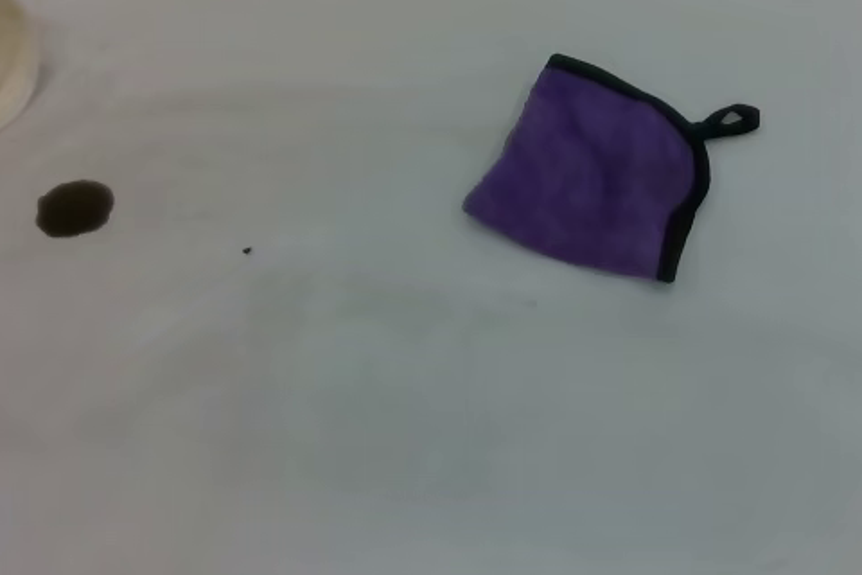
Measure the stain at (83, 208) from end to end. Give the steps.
True size ≈ 3.9 cm
Edge pixels: (38, 208), (112, 208)
Size in the image = 112 - 38 = 74 px
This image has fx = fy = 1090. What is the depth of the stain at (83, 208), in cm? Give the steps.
Depth = focal length · true size / size in the image = 1090 · 3.9 / 74 = 57.4 cm
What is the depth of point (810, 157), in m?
0.62
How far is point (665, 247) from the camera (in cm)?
57.5
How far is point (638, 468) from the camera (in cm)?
51.5
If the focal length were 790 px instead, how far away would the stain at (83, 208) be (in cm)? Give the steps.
Depth = focal length · true size / size in the image = 790 · 3.9 / 74 = 41.6 cm
